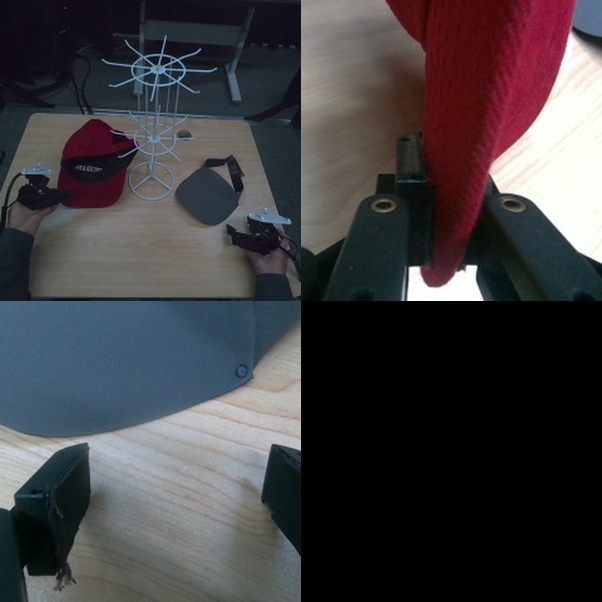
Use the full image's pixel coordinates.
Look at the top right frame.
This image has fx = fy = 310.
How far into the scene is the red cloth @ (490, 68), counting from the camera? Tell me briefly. The depth of the red cloth @ (490, 68) is 6.3 cm.
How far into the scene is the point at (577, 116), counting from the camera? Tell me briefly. The depth of the point at (577, 116) is 27.4 cm.
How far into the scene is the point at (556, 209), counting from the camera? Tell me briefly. The depth of the point at (556, 209) is 21.5 cm.
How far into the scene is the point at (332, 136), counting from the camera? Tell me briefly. The depth of the point at (332, 136) is 16.7 cm.
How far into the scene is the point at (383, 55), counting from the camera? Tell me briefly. The depth of the point at (383, 55) is 21.2 cm.
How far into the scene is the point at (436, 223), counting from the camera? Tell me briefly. The depth of the point at (436, 223) is 8.6 cm.
